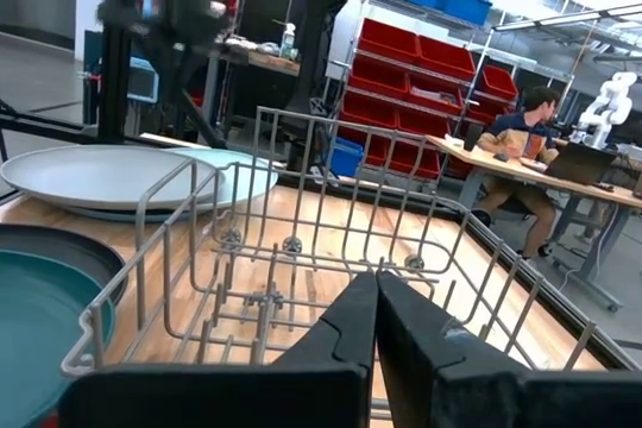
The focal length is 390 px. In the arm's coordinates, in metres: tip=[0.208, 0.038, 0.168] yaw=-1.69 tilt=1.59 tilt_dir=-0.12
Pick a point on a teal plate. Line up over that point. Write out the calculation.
Teal plate: pixel (23, 295)
Where the gripper would land: below the image
Offset right in the image ≈ -0.207 m
Offset up in the image ≈ 0.137 m
Image right, in the arm's axes = (cos(yaw), sin(yaw)) = (cos(-1.69), sin(-1.69)) = (-0.119, -0.993)
Image up, in the arm's axes = (-sin(yaw), cos(yaw)) = (0.993, -0.119)
Move = offset right * image right + offset up * image up = -0.207 * (-0.119, -0.993) + 0.137 * (0.993, -0.119) = (0.161, 0.189) m
Target = tip + move = (0.208, 0.038) + (0.161, 0.189) = (0.369, 0.227) m
Length of the move = sqrt(0.161^2 + 0.189^2) = 0.248 m
Lined up before moving (within 0.02 m)? 0.248 >= 0.02, so no
